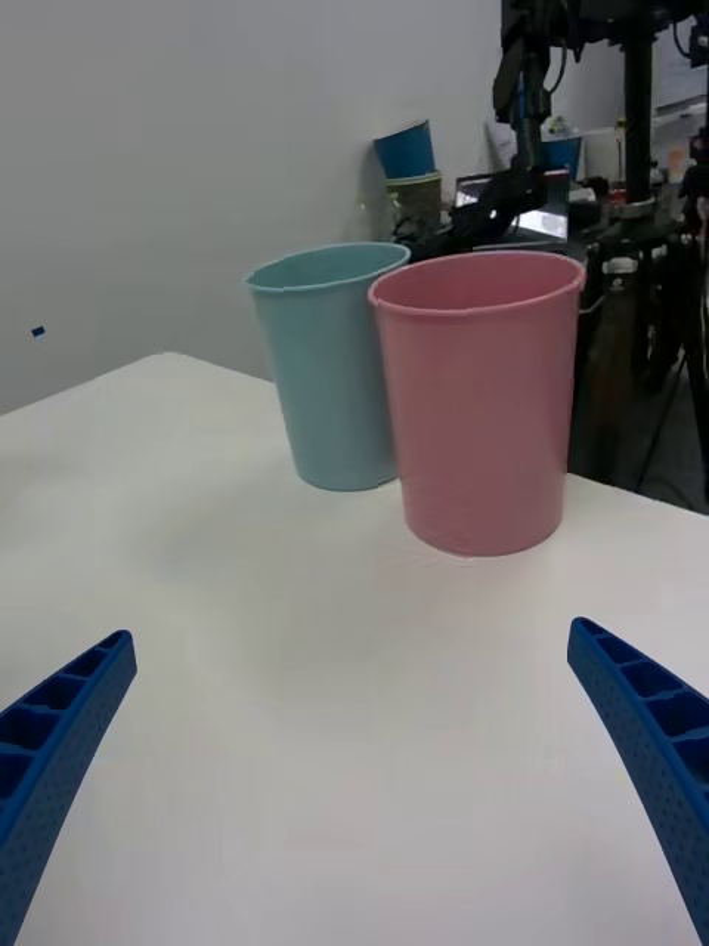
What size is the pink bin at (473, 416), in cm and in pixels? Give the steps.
True span ~ 26.8 cm
Edges: (477, 252), (477, 556)
Span in the image = 556 - 252 = 304 px
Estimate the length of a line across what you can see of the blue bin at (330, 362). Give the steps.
True span ~ 26.5 cm
Edges: (328, 247), (328, 489)
Span in the image = 489 - 247 = 242 px
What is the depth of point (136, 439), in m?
0.811
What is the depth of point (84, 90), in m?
1.343
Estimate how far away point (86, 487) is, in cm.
71.9
